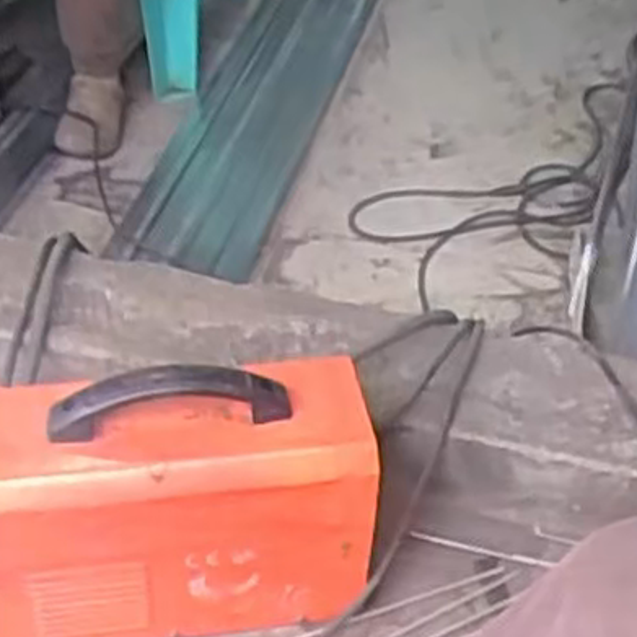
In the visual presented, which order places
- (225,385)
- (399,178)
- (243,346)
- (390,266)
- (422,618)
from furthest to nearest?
1. (399,178)
2. (390,266)
3. (243,346)
4. (422,618)
5. (225,385)

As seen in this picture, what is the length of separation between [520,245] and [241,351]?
2.858 feet

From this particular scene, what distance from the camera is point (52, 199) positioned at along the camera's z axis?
6.253 ft

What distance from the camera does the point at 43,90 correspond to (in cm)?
204.3

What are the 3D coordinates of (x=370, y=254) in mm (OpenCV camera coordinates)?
(83, -101, 1804)

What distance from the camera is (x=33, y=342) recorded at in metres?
1.07

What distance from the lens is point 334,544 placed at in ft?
2.91

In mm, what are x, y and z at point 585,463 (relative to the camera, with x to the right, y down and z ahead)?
(231, 126, 966)

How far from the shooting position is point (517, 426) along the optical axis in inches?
38.95

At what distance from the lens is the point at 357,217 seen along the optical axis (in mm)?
1860

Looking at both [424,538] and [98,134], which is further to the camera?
[98,134]

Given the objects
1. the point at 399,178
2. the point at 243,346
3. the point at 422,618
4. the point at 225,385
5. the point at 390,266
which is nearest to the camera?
the point at 225,385

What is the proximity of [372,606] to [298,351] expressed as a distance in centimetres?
26.2

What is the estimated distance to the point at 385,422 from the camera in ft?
3.21

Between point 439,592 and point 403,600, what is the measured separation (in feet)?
0.11

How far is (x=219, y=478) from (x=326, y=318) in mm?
302

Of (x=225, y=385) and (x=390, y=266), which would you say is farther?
(x=390, y=266)

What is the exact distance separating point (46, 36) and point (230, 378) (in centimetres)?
158.3

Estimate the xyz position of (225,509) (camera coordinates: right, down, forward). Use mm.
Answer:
(-70, 144, 828)

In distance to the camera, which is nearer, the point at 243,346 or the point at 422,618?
the point at 422,618

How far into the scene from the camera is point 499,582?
39.00 inches

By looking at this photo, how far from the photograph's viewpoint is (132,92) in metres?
2.03

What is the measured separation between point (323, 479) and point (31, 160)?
1.26 m
